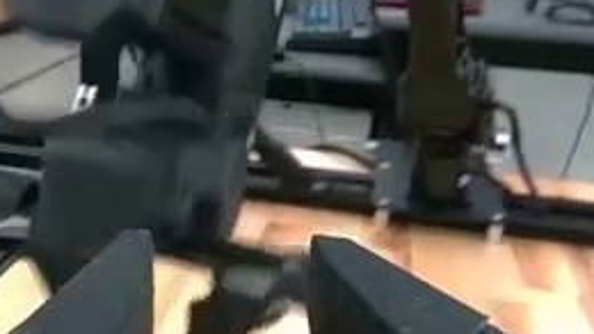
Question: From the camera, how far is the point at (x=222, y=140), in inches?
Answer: 11.4 in.

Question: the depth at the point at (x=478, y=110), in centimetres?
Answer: Its depth is about 73.9 cm.

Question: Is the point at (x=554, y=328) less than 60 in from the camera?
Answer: Yes

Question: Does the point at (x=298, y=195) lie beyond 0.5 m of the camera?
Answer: Yes

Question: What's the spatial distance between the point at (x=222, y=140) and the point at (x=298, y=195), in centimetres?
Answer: I get 49.8 cm.

